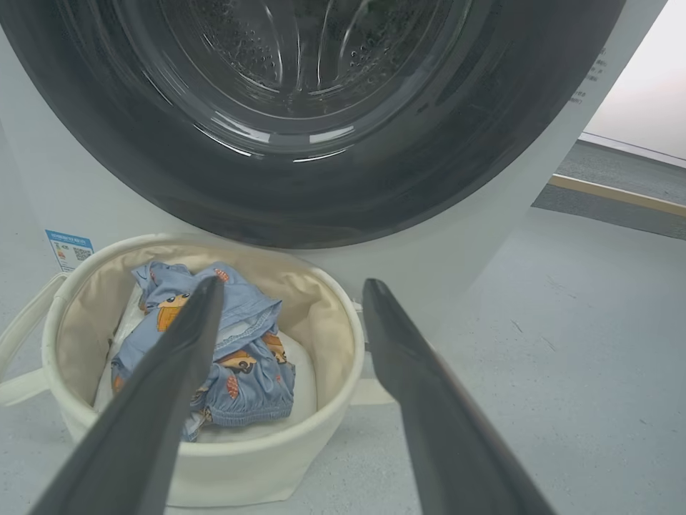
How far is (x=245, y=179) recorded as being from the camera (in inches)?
14.10

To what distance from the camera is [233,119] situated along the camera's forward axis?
366 millimetres

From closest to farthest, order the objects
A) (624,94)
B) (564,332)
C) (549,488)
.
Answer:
(549,488), (564,332), (624,94)

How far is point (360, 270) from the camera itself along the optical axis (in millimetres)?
477

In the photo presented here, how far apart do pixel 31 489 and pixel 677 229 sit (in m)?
1.685

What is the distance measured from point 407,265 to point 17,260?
26.40 inches

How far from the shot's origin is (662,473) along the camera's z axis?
1.939 ft

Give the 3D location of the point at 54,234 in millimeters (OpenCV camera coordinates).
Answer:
(-406, -31, 449)

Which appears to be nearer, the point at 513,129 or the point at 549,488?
the point at 513,129

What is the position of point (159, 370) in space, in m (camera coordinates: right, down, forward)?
(-0.037, 0.023, 0.069)

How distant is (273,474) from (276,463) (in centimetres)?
3.0

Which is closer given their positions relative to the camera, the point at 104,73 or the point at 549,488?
the point at 104,73

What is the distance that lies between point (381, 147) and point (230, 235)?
190mm

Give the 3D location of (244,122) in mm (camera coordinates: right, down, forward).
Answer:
(-106, -145, 368)

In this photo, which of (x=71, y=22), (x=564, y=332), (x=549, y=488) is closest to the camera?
(x=71, y=22)

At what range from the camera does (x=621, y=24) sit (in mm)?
285

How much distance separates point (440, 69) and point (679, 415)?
0.799m

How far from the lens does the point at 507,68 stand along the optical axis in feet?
0.919

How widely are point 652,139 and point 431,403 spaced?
180.5 cm

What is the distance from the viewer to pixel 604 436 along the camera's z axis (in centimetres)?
61.5

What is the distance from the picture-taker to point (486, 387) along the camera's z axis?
2.047 ft

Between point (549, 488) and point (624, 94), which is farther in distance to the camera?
point (624, 94)

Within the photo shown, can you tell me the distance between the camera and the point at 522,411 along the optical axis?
1.988ft
